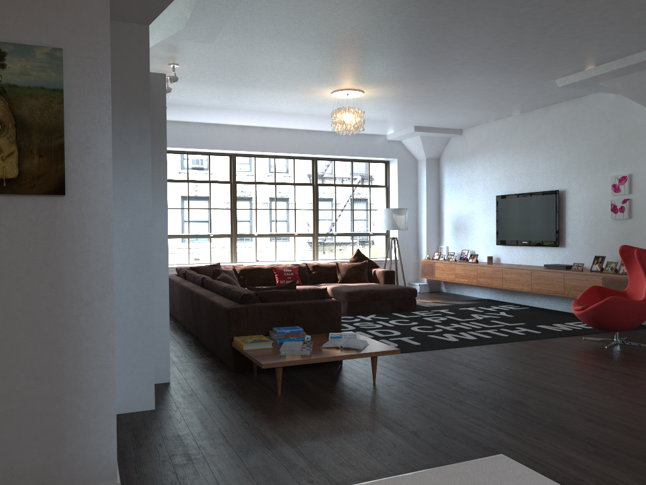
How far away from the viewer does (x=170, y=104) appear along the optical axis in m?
7.93

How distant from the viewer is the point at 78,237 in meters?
2.36

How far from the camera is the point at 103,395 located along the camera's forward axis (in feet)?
7.90

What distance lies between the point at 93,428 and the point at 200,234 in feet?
24.2

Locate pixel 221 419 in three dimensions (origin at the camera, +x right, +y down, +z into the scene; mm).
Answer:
(-639, 1113, 3530)

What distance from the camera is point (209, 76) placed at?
650 cm

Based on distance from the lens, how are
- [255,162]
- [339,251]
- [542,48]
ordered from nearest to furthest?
[542,48]
[255,162]
[339,251]

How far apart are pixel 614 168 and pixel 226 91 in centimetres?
512

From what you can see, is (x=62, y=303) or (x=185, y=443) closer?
(x=62, y=303)

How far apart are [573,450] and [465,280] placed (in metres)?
6.48

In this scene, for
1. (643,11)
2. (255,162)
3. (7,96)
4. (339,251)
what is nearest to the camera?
(7,96)

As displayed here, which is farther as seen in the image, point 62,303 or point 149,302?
point 149,302

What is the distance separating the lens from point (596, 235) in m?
7.50

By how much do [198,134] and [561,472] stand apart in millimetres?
7852

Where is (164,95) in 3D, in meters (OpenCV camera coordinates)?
(-1.23, -1.15, 4.35)

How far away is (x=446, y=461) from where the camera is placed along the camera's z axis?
112 inches

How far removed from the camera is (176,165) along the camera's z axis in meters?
9.51

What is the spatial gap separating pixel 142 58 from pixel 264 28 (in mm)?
1647

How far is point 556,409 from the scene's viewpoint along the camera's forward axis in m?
3.66

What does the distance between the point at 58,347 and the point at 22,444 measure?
411 mm

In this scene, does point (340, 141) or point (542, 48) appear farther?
point (340, 141)

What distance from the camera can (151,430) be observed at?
334 cm

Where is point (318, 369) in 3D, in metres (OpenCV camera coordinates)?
(-0.03, 1.08, 4.77)
